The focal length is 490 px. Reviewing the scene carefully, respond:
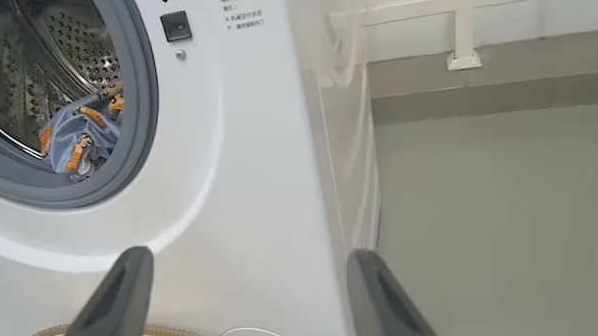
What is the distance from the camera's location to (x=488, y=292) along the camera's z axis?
0.652 meters

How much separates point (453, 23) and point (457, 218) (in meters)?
0.484

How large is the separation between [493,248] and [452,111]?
0.399m

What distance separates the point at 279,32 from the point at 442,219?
536 millimetres

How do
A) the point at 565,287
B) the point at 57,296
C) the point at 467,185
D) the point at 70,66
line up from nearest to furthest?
the point at 57,296, the point at 565,287, the point at 70,66, the point at 467,185

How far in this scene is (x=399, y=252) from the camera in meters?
0.745

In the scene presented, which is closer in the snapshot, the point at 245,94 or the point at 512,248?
the point at 245,94

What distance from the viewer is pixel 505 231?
0.751 metres

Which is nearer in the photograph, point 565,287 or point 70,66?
point 565,287

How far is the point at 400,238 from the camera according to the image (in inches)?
30.37

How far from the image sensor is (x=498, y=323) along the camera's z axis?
606 mm

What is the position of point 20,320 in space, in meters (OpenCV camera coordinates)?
(-0.362, 0.202, 0.596)

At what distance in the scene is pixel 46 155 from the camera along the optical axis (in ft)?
1.719

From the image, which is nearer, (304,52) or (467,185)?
(304,52)

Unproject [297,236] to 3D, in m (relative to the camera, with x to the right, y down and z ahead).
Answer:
(0.000, 0.061, 0.432)

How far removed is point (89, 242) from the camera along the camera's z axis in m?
0.513

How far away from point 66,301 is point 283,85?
39.1 centimetres

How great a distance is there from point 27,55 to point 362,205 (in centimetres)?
53.5

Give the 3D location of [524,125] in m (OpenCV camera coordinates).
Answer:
(0.434, -0.080, 1.001)

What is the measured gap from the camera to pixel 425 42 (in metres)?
1.108

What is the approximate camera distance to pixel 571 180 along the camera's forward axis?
824 mm

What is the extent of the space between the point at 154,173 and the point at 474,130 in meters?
0.742

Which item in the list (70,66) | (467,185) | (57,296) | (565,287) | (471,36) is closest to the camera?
(57,296)
